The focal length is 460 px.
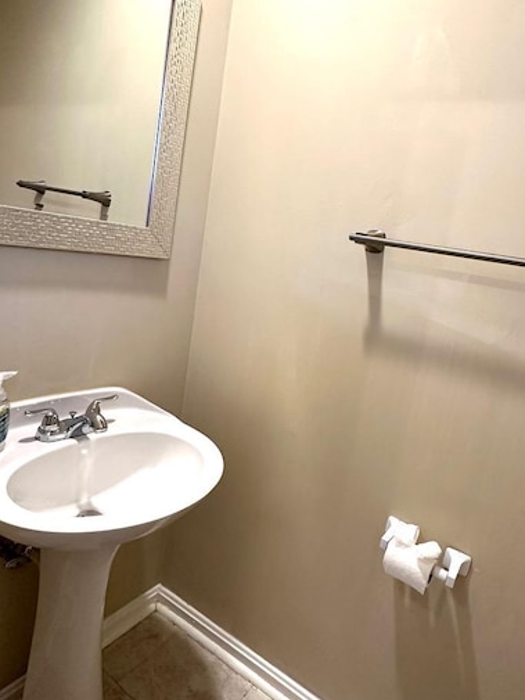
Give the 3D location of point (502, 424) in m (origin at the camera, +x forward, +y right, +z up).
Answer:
(0.95, 0.53, -0.16)

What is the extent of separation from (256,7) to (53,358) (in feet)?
3.51

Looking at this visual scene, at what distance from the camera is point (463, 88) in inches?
36.3

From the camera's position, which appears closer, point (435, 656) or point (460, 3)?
point (460, 3)

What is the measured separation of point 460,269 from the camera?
97 cm

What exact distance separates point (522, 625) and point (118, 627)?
123 cm

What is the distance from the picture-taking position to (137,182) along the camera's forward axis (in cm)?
121

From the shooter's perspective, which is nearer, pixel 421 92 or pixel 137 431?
pixel 421 92

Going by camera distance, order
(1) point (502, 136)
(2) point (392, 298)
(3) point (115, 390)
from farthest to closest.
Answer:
(3) point (115, 390) > (2) point (392, 298) > (1) point (502, 136)

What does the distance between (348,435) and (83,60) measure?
1097mm

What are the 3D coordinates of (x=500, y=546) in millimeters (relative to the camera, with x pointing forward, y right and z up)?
(988, 535, -434)

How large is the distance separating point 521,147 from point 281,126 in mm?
616

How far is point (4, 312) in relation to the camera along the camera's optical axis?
1.07 meters

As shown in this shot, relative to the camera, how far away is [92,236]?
1138mm

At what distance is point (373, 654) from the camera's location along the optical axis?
4.03ft

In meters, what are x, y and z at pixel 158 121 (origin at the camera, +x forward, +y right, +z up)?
(1.19, -0.26, 0.59)

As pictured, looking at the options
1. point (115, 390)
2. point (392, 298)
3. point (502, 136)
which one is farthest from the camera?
point (115, 390)

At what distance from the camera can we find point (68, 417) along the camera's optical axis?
3.96ft

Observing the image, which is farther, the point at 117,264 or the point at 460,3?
the point at 117,264

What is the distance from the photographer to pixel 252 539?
1438 millimetres

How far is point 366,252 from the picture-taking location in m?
1.10

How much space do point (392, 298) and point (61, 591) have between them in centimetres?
101

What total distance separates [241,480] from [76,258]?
2.54ft
